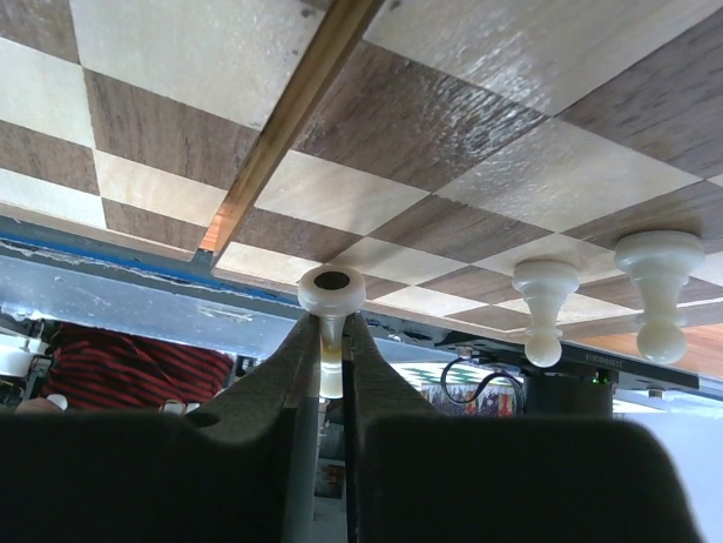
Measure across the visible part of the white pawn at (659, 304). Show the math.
Physical size ~ 2.5 cm
Edges: (659, 230), (659, 362)
Apparent size = 362 - 230 = 132 px
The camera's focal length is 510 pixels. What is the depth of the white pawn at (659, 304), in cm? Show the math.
Distance from the camera = focal length * physical size / apparent size = 510 * 2.5 / 132 = 9.7 cm
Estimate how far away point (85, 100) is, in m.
0.084
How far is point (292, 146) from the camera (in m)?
0.086
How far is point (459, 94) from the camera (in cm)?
6.6
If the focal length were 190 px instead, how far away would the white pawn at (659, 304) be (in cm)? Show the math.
Distance from the camera = focal length * physical size / apparent size = 190 * 2.5 / 132 = 3.6 cm
